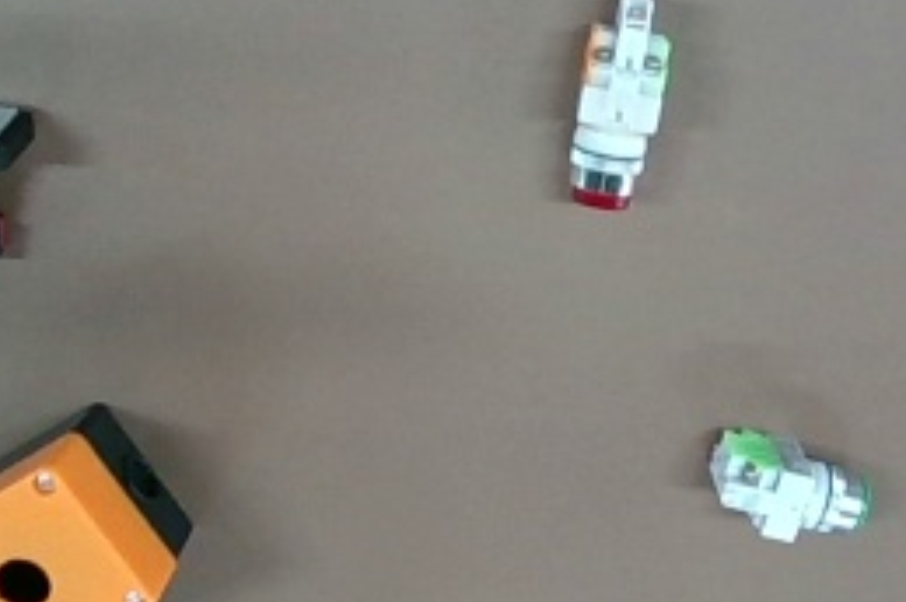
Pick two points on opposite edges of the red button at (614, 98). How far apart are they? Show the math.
True size ≈ 3.1 cm
Opposite edges: (580, 94), (663, 105)
Apparent size = √((663 - 580)² + (105 - 94)²) = 84 px
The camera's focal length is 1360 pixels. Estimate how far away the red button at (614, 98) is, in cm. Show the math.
Depth = focal length × true size / apparent size = 1360 × 3.1 / 84 = 50.2 cm
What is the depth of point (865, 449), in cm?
58.0
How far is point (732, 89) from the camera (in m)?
0.539
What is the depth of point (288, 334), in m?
0.560
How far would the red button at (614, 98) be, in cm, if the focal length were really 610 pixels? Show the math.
Depth = focal length × true size / apparent size = 610 × 3.1 / 84 = 22.5 cm
